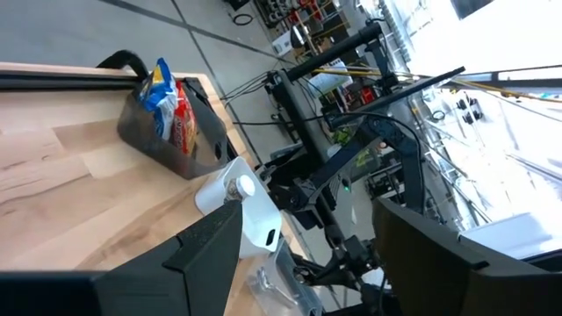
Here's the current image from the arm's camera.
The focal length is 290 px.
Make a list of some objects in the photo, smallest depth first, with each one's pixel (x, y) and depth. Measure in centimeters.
- blue snack bag: [158, 96]; 45.2 cm
- red snack bag: [183, 132]; 50.4 cm
- clear plastic bin: [278, 267]; 72.8 cm

